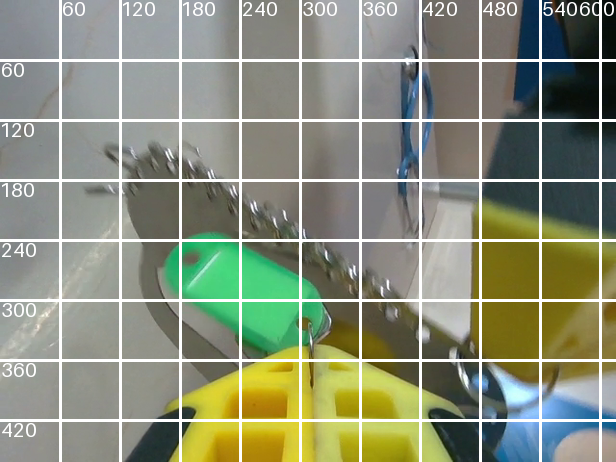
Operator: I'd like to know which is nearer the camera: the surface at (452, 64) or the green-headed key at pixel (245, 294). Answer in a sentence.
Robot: Of the surface at (452, 64) and the green-headed key at pixel (245, 294), the lower depth value goes to the green-headed key at pixel (245, 294).
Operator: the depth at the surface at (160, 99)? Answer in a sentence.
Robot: Judging by eye, the surface at (160, 99) is 20.8 centimeters from the camera.
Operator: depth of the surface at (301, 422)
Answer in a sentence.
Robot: From where the picture was taken, the surface at (301, 422) is about 6.0 centimeters away.
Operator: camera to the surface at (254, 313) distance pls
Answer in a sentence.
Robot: The depth at the surface at (254, 313) is 10.4 centimeters.
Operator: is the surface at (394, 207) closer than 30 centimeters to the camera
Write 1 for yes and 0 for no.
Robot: 0
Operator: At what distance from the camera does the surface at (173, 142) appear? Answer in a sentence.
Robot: The camera sees the surface at (173, 142) at a depth of 22.1 centimeters.
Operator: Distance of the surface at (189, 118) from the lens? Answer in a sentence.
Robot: The surface at (189, 118) has a depth from the camera of 22.7 centimeters.
